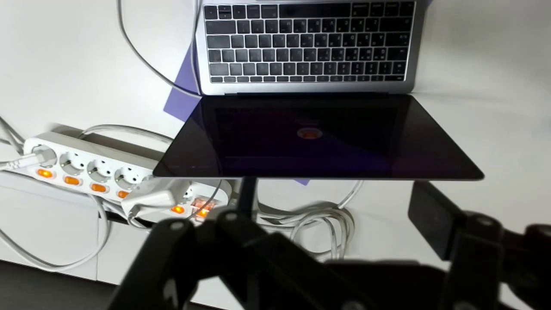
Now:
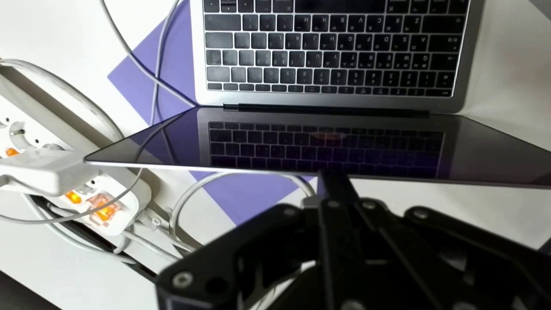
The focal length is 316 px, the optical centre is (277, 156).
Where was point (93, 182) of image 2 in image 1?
[186, 193]
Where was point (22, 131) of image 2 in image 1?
[122, 176]
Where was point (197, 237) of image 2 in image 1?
[277, 206]
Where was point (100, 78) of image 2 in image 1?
[157, 113]
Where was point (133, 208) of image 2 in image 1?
[224, 200]
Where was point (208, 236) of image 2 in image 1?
[285, 202]
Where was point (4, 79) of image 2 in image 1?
[92, 144]
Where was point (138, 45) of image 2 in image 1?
[177, 76]
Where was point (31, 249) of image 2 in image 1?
hidden
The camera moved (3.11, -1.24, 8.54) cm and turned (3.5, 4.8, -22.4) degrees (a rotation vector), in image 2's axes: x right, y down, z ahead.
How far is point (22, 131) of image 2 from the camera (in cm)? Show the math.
In image 1: (122, 176)
Lens distortion: small
With the camera's turn undone = (122, 176) rotated by (-3.5, -4.8, 22.4) degrees = (89, 128)
Parallax in x = 89 - 22 = 67 px
Pixels from centre = 89 - 277 = -188 px
Depth = (focal length × move right - pixels from centre × move ahead) / parallax = (316 × 3.11 - (-188) × 8.54) / 67 = (982.76 - (-1605.52)) / 67 = 2588.28 / 67 = 38.6 cm
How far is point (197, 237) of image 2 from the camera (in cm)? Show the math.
In image 1: (277, 206)
Lens distortion: small
With the camera's turn undone = (277, 206) rotated by (-3.5, -4.8, 22.4) degrees = (228, 217)
Parallax in x = 228 - 197 = 31 px
Pixels from centre = 228 - 277 = -49 px
Depth = (focal length × move right - pixels from centre × move ahead) / parallax = (316 × 3.11 - (-49) × 8.54) / 31 = (982.76 - (-418.46)) / 31 = 1401.22 / 31 = 45.2 cm
